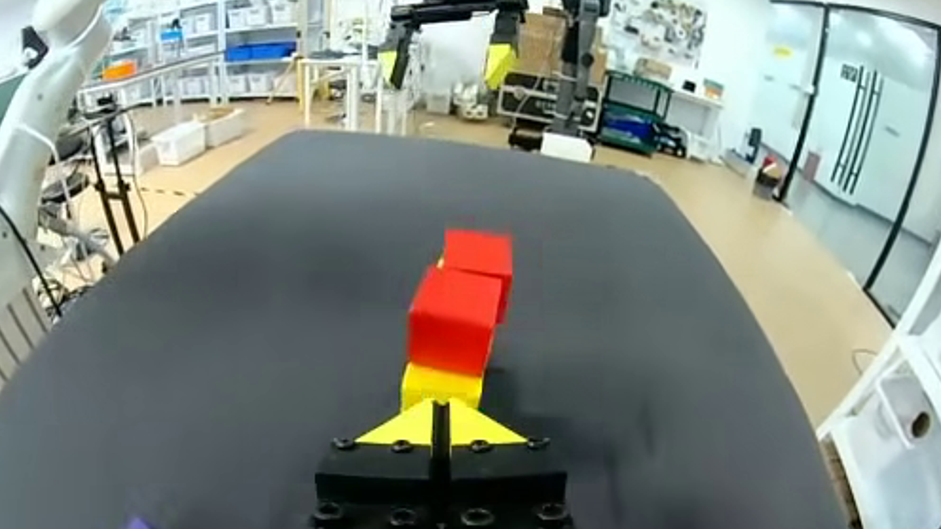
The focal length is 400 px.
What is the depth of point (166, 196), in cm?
196.6
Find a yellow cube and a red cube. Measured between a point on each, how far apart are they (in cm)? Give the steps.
Yellow cube: pixel (425, 383), depth ≈ 15.4 cm
Red cube: pixel (454, 310), depth ≈ 14.3 cm
Gap in the image plane ≈ 3.3 cm
Depth gap = 15.4 - 14.3 = 1.1 cm
Straight-line distance = √(gap in the image plane² + depth gap²) = √(3.3² + 1.1²) = 3.5 cm
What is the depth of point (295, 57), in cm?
363.3
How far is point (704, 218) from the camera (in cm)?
250.0
